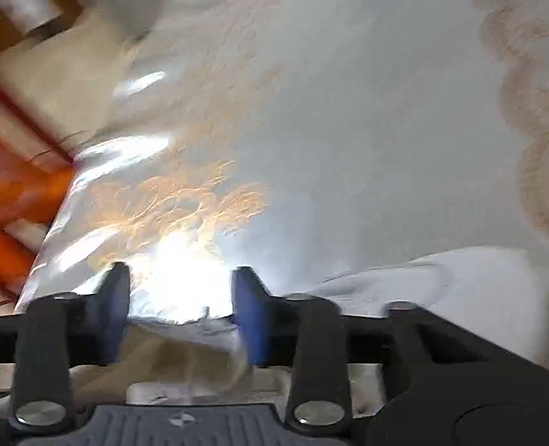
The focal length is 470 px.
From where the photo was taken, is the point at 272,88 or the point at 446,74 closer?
the point at 446,74

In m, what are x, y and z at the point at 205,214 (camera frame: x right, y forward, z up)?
(-0.044, 0.303, 0.006)

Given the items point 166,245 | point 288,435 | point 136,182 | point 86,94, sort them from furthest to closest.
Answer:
point 86,94 > point 136,182 > point 166,245 > point 288,435

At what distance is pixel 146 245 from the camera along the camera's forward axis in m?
0.31

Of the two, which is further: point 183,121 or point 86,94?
point 86,94

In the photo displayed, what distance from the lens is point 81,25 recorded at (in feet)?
8.98

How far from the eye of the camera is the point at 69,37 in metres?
2.74

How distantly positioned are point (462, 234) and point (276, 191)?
0.383 feet

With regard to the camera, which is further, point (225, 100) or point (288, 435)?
point (225, 100)

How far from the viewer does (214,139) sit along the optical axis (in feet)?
1.12

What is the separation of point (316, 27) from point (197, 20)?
0.16 meters

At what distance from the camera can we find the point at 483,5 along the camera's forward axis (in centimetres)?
29.3

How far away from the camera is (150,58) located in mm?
456

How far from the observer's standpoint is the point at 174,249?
29.8cm

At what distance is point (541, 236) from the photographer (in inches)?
7.96

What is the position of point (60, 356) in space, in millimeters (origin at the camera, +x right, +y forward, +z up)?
(-32, 68, -22)

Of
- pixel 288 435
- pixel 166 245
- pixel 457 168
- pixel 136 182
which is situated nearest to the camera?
pixel 288 435

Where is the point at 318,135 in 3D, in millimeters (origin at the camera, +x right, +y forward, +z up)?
(29, 299, 54)

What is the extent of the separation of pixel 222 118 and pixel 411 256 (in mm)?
189

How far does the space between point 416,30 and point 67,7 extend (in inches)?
124.07

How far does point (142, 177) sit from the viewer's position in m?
0.35

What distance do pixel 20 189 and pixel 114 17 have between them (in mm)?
1676

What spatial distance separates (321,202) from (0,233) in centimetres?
65.3
